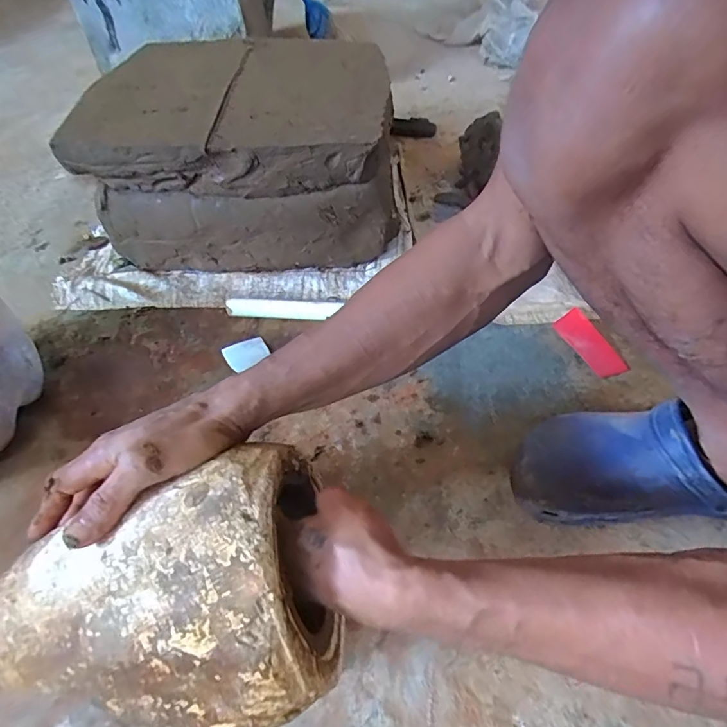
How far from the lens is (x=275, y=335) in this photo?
25.10 inches

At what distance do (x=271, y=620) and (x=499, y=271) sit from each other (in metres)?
0.28

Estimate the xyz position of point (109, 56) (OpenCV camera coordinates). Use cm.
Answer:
(-62.6, -75.8, 117.3)

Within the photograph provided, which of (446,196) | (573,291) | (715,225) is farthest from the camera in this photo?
(446,196)

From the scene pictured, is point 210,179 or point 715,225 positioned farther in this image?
point 210,179

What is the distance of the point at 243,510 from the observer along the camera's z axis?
11.23 inches

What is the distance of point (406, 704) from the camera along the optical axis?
37.1 cm

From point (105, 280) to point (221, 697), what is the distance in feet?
2.03

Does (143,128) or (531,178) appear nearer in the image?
(531,178)

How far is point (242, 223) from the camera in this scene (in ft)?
2.08

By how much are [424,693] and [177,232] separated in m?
0.62

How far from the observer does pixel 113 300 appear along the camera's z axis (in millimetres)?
684

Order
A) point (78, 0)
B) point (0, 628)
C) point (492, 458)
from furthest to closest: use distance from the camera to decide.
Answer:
point (78, 0) → point (492, 458) → point (0, 628)

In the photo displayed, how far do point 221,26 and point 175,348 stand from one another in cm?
80.9

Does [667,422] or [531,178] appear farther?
[667,422]

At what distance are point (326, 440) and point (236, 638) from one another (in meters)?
0.28

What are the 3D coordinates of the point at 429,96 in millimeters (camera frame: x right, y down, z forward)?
(164, -661, 1176)

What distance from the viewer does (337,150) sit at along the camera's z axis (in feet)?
1.87

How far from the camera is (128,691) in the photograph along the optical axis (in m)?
0.28

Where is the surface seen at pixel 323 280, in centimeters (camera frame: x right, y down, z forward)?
(-5.9, -12.1, 69.7)

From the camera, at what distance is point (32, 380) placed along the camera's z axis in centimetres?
53.5

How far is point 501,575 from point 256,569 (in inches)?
5.35

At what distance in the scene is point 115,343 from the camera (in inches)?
25.43
